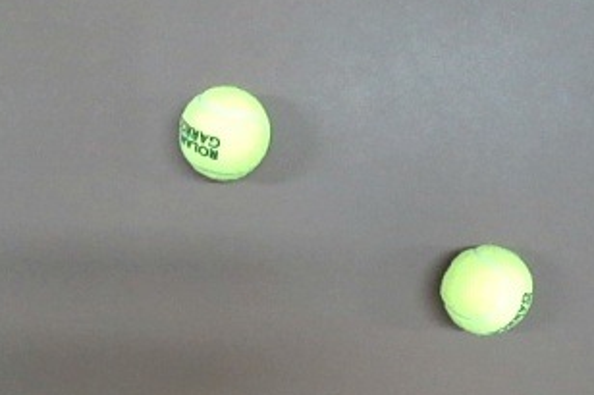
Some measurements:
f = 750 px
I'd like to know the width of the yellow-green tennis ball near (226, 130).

roughly 64 mm

